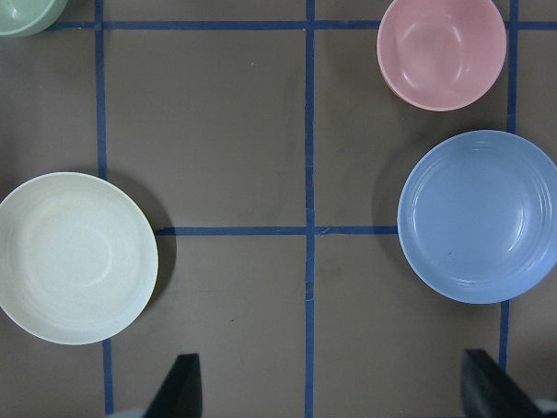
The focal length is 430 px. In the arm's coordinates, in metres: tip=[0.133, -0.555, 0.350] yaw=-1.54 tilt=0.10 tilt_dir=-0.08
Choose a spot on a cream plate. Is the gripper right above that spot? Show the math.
Cream plate: pixel (75, 258)
Going straight down, the gripper lands at: (304, 252)
Offset right in the image ≈ -0.274 m
Offset up in the image ≈ 0.001 m
Image right, in the arm's axes = (cos(yaw), sin(yaw)) = (cos(-1.54), sin(-1.54)) = (0.031, -1.000)
Image up, in the arm's axes = (-sin(yaw), cos(yaw)) = (1.000, 0.031)
Move = offset right × image right + offset up × image up = -0.274 × (0.031, -1.000) + 0.001 × (1.000, 0.031) = (-0.007, 0.274) m
New position = tip + move = (0.133, -0.555) + (-0.007, 0.274) = (0.126, -0.281) m
Length of the move = √((-0.007)² + 0.274²) = 0.274 m
Lined up (within 0.02 m)? 0.274 ≥ 0.02, so no
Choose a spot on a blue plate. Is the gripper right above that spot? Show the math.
Blue plate: pixel (485, 215)
Going straight down, the gripper lands at: (304, 252)
Offset right in the image ≈ 0.216 m
Offset up in the image ≈ 0.038 m
Image right, in the arm's axes = (cos(yaw), sin(yaw)) = (cos(-1.54), sin(-1.54)) = (0.031, -1.000)
Image up, in the arm's axes = (-sin(yaw), cos(yaw)) = (1.000, 0.031)
Move = offset right × image right + offset up × image up = 0.216 × (0.031, -1.000) + 0.038 × (1.000, 0.031) = (0.045, -0.215) m
New position = tip + move = (0.133, -0.555) + (0.045, -0.215) = (0.178, -0.770) m
Length of the move = √(0.045² + (-0.215)²) = 0.220 m
Lined up (within 0.02 m)? 0.220 ≥ 0.02, so no
